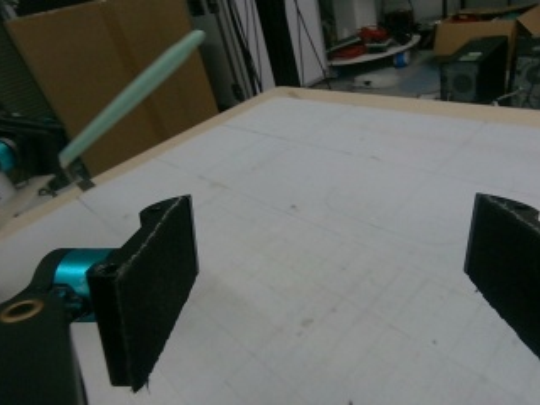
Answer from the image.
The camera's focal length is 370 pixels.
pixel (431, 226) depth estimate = 30.1 cm
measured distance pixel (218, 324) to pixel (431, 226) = 18.9 cm
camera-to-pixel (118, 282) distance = 6.5 cm
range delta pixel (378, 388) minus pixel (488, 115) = -23.3 cm
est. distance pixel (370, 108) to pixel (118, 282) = 53.4 cm
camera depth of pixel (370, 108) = 54.4 cm
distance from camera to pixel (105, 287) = 6.5 cm
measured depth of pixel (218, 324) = 27.4 cm
